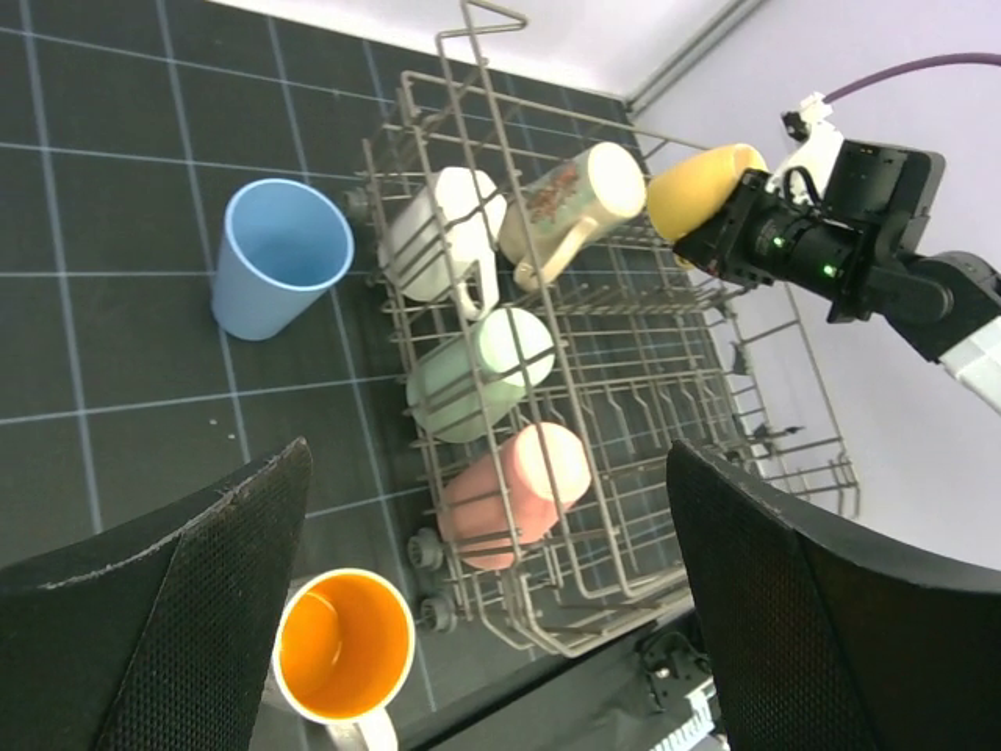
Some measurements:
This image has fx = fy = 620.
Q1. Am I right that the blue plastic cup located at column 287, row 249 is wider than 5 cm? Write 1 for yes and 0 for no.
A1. 1

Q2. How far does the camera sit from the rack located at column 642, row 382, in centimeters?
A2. Maybe 77.4 cm.

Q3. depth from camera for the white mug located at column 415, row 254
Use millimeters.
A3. The depth is 501 mm.

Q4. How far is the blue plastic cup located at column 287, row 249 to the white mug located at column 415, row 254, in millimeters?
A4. approx 102 mm

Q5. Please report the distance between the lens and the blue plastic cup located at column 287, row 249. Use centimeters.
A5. Close to 49.1 cm.

